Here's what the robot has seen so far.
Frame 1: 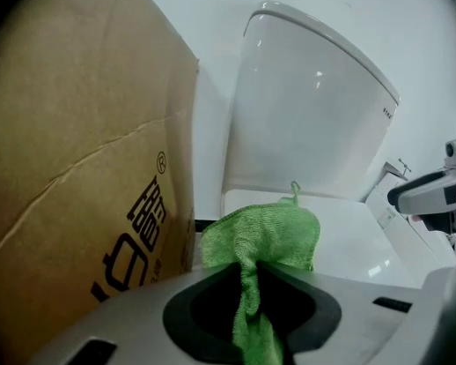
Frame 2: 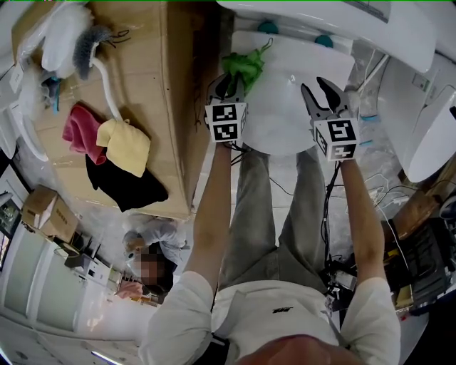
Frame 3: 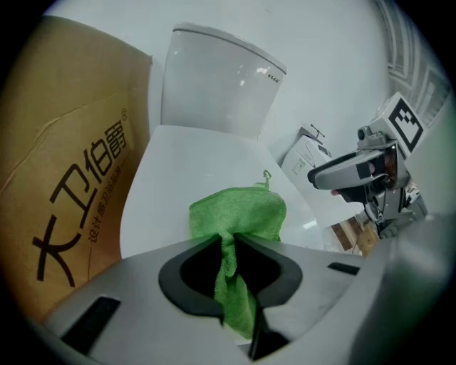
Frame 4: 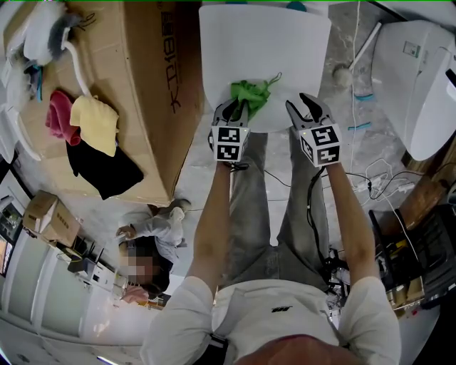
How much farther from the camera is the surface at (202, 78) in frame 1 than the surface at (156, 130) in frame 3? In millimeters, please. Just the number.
95
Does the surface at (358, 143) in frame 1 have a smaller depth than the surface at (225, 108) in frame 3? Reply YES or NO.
NO.
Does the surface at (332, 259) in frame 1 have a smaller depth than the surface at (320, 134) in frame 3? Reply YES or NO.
YES.
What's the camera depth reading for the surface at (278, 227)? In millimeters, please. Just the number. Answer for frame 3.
120
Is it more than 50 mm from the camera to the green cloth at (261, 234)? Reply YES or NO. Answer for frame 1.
YES.
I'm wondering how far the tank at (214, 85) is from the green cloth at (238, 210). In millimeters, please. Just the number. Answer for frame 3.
336
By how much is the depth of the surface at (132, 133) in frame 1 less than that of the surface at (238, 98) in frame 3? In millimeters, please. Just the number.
168
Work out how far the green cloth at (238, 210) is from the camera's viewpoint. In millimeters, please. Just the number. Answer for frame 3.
116
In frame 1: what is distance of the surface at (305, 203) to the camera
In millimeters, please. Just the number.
203
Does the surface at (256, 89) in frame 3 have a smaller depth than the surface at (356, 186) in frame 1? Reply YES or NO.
YES.
